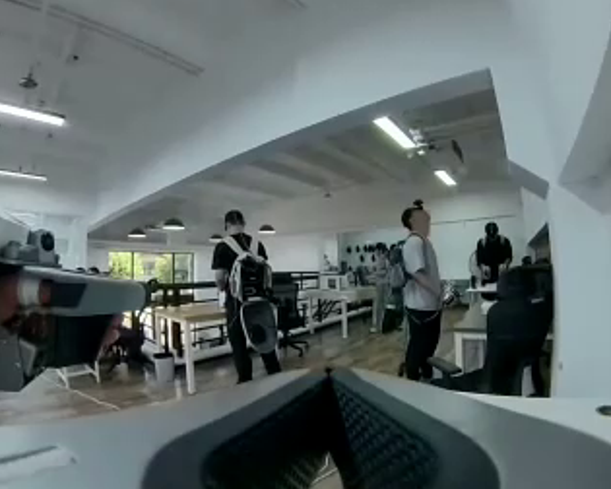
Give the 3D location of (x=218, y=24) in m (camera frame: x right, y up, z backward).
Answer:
(-0.857, 2.025, -2.291)

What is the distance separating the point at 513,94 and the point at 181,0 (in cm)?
263.1

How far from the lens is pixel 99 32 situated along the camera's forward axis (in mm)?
2099

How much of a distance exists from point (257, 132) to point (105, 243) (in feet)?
16.783

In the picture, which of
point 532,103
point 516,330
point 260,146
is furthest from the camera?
point 260,146

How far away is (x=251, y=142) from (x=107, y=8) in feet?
6.142

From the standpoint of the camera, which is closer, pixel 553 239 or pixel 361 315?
pixel 553 239

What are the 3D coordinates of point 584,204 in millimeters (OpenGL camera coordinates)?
(1034, 137, -807)

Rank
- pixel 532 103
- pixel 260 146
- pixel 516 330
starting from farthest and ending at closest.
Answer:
pixel 260 146, pixel 516 330, pixel 532 103

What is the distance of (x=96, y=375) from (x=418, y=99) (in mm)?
3822

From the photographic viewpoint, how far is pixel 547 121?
834 millimetres

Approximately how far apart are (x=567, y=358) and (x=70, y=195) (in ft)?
23.427

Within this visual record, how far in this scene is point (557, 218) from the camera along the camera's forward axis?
0.888 m

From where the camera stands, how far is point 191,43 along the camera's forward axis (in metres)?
2.517

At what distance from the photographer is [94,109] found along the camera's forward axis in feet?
11.494

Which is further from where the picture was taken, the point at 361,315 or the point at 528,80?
the point at 361,315

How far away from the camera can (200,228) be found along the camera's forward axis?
5.508 m

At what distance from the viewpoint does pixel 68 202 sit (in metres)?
5.008

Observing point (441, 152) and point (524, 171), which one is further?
point (441, 152)

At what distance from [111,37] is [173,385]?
3.512 meters

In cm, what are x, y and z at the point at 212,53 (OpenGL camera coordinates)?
(-101.8, 198.4, -269.4)

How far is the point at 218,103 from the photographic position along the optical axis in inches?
104.19

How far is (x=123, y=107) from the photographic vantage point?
3.559 meters
